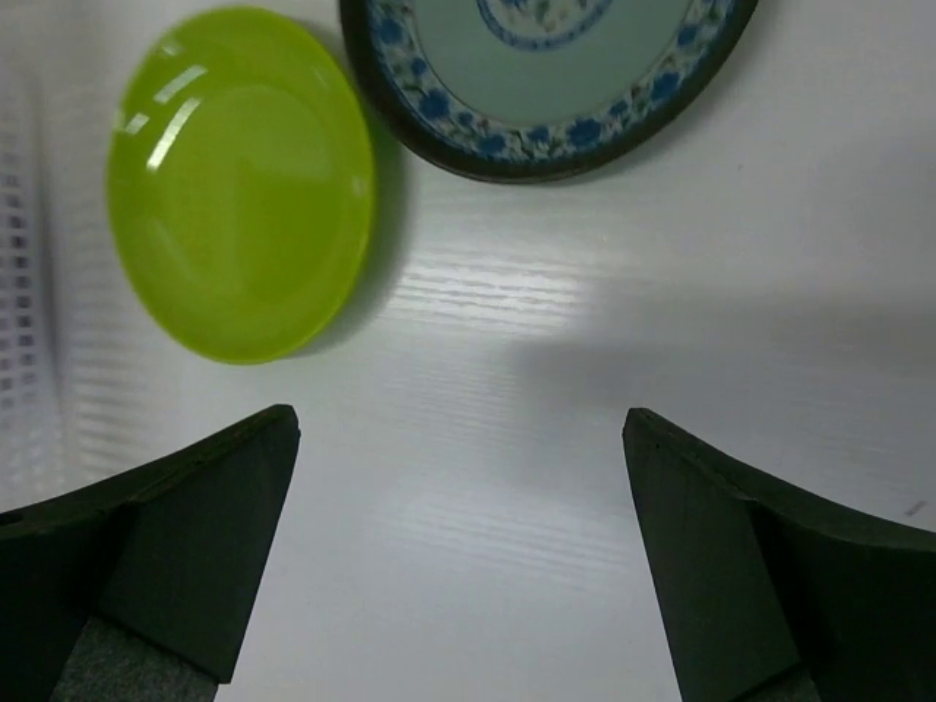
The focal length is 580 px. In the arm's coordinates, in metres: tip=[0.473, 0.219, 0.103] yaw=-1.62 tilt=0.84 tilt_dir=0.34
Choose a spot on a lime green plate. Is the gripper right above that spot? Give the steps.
Lime green plate: at (242, 160)
Where the gripper would land: (548, 376)
Error right in the picture ~ -0.143 m
Error up in the picture ~ 0.091 m
Picture right, in the arm's axes = (cos(yaw), sin(yaw)) = (cos(-1.62), sin(-1.62)) = (-0.049, -0.999)
Picture up, in the arm's axes = (-sin(yaw), cos(yaw)) = (0.999, -0.049)
Move = error right * picture right + error up * picture up = -0.143 * (-0.049, -0.999) + 0.091 * (0.999, -0.049) = (0.098, 0.138) m
Goal = tip + move = (0.473, 0.219) + (0.098, 0.138) = (0.571, 0.357) m
Length of the move = sqrt(0.098**2 + 0.138**2) = 0.169 m
Lined up (within 0.02 m)? 0.169 >= 0.02, so no
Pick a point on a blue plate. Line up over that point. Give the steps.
Blue plate: at (499, 88)
Where the gripper would land: (548, 376)
Error right in the picture ~ -0.019 m
Error up in the picture ~ 0.108 m
Picture right, in the arm's axes = (cos(yaw), sin(yaw)) = (cos(-1.62), sin(-1.62)) = (-0.049, -0.999)
Picture up, in the arm's axes = (-sin(yaw), cos(yaw)) = (0.999, -0.049)
Move = error right * picture right + error up * picture up = -0.019 * (-0.049, -0.999) + 0.108 * (0.999, -0.049) = (0.109, 0.014) m
Goal = tip + move = (0.473, 0.219) + (0.109, 0.014) = (0.582, 0.233) m
Length of the move = sqrt(0.109**2 + 0.014**2) = 0.110 m
Lined up already (within 0.02 m)? 0.110 >= 0.02, so no
